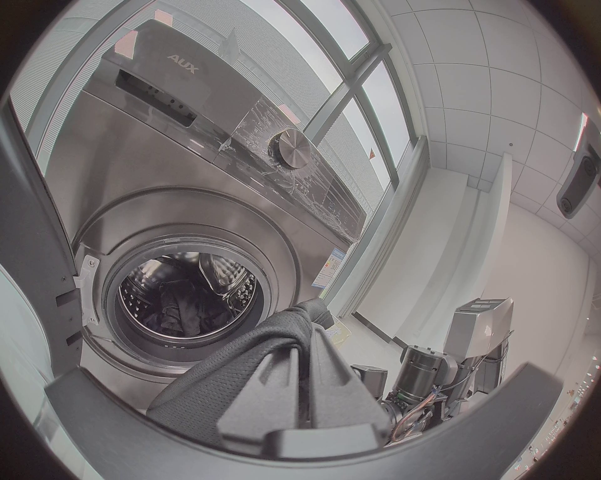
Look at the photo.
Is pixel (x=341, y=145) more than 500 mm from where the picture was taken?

Yep

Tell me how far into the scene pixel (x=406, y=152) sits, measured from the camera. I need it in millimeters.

Approx. 1932 mm

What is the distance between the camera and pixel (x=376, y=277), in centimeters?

Approx. 223.8 cm

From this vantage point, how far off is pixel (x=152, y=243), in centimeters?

Approx. 16.7 cm

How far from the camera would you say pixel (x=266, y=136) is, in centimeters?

Approx. 19.4 cm

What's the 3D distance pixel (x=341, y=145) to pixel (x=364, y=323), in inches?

Approx. 91.6 in

